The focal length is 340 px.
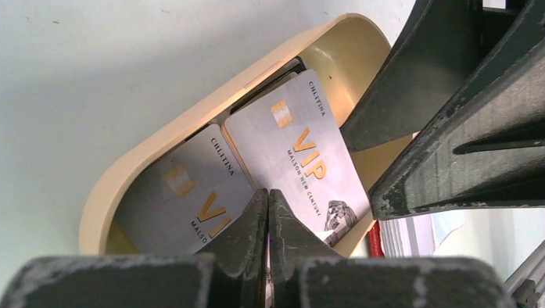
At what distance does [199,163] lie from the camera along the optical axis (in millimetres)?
134

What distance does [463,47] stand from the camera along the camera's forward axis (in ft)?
0.501

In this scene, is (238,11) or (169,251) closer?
(169,251)

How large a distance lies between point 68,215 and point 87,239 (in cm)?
2.9

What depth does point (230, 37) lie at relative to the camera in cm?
17.8

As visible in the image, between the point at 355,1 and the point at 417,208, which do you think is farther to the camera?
the point at 355,1

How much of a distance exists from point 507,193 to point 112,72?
0.158 m

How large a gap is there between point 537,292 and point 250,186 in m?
0.629

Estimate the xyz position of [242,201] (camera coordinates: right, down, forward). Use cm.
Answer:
(-1.3, 2.1, 14.6)

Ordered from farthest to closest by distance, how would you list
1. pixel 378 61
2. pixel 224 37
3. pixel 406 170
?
pixel 378 61 → pixel 224 37 → pixel 406 170

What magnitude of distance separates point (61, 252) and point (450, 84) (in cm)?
18.3

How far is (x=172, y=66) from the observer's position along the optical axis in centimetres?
15.7

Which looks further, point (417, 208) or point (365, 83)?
point (365, 83)

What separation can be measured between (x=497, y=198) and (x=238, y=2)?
153mm

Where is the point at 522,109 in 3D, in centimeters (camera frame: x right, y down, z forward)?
(7.8, -1.4, 10.4)

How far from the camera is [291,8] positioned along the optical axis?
20.8cm

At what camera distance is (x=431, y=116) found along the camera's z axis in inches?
6.64

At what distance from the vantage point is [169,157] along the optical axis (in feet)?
0.414

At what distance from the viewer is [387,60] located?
6.24 inches

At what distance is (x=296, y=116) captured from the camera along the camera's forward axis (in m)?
0.163

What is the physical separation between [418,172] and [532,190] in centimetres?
3.9

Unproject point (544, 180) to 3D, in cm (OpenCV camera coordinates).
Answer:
(9.4, 0.9, 11.5)

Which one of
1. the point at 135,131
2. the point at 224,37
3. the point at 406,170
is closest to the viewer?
the point at 406,170
